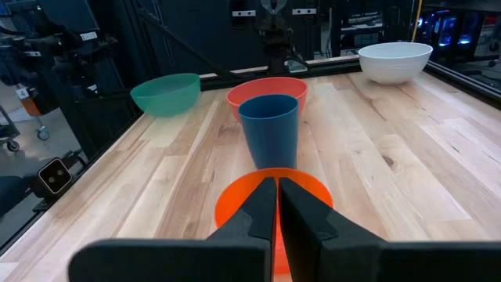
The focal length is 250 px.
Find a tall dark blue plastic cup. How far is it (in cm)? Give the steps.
Pixel: (263, 129)
Opposite edges: (244, 131), (297, 131)
Apparent size = 297 - 244 = 53 px
Physical size ~ 6.6 cm
Distance from the camera = focal length * physical size / apparent size = 250 * 6.6 / 53 = 31.1 cm
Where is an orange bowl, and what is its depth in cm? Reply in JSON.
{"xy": [233, 196], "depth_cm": 28.9}
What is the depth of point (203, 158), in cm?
43.5
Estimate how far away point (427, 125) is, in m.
0.420
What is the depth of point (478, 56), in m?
3.413
